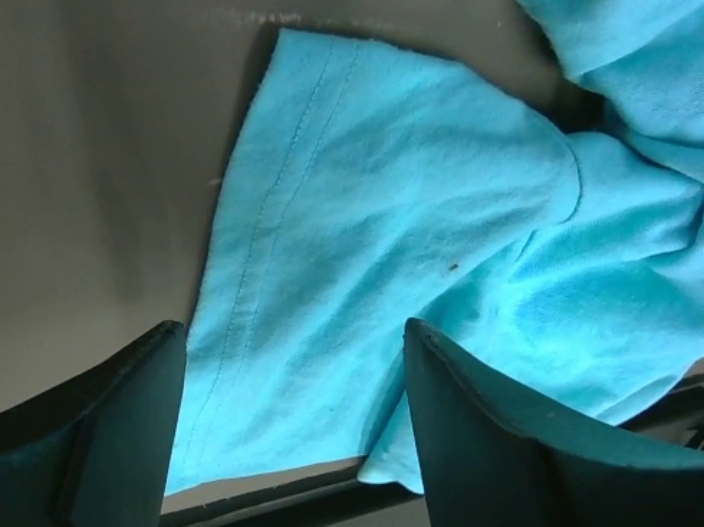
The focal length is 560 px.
- the cloth at (394, 191) L-R distance from jaws: right 2.9 centimetres
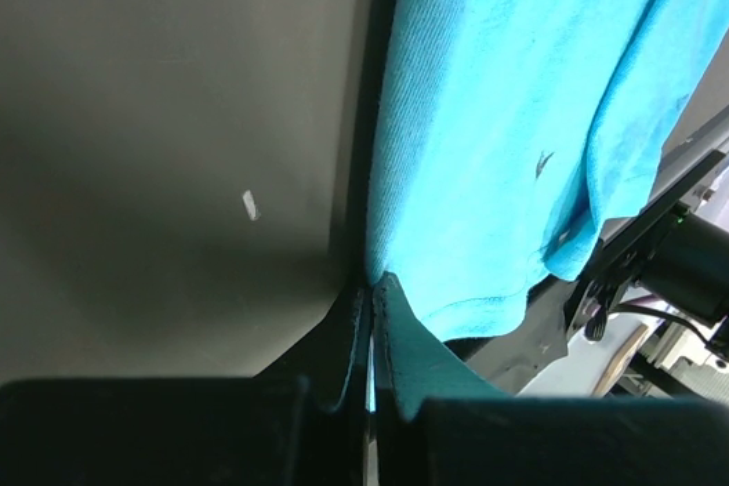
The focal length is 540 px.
- the cloth at (564, 15) L-R distance from jaws: right 5.0 centimetres
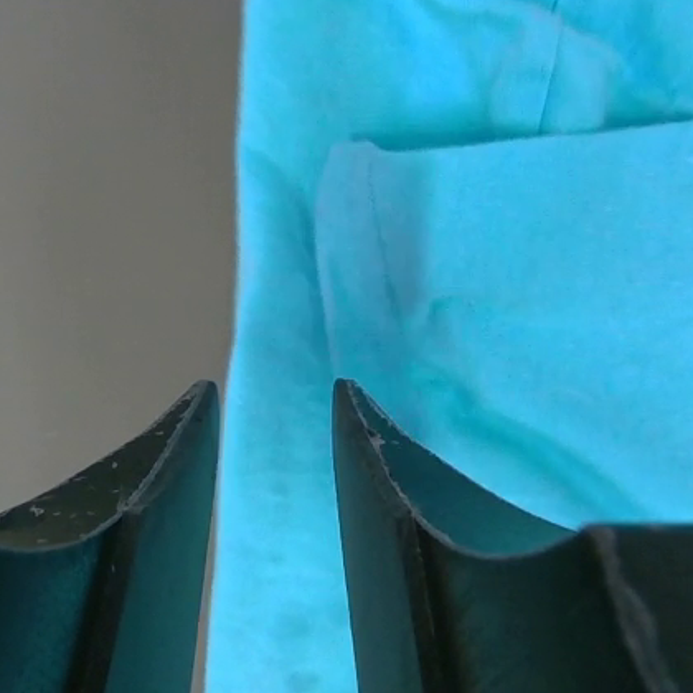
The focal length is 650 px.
- the cloth at (530, 117) L-R distance from jaws: right 6.0 centimetres
